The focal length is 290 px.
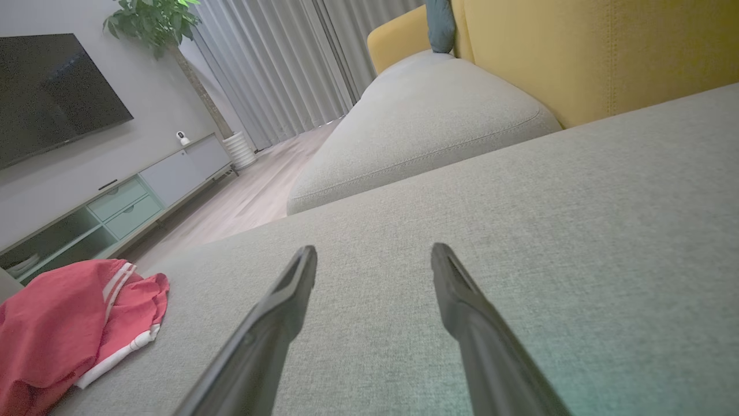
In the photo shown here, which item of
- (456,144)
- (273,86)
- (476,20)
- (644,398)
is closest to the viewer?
(644,398)

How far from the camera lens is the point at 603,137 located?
244mm

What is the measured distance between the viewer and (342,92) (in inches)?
135.37

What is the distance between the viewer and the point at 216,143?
2.871 meters

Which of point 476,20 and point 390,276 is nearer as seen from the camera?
point 390,276

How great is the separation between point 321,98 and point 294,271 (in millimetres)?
3870

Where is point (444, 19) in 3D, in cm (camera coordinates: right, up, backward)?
(37.6, 106.5, -140.2)

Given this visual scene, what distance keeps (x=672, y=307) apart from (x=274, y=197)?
190.5 centimetres

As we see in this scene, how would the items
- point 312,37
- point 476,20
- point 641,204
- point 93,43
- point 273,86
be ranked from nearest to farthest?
point 641,204 → point 476,20 → point 93,43 → point 312,37 → point 273,86

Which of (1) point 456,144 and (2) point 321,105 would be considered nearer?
(1) point 456,144

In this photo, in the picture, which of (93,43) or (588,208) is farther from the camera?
(93,43)

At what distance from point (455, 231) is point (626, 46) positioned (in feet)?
1.211

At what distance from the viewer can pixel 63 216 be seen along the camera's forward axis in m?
1.639

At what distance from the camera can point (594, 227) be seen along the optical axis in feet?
0.521

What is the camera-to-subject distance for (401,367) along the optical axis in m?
0.139

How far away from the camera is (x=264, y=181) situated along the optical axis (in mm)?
2355

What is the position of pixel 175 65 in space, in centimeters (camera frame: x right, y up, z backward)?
(-211.4, 181.5, -301.8)

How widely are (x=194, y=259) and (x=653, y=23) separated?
0.657 meters

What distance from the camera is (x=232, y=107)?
12.211 ft

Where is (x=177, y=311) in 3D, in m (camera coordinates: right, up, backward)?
(-0.194, -0.080, -0.283)

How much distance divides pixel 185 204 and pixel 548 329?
337.4cm

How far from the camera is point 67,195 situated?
6.296 feet
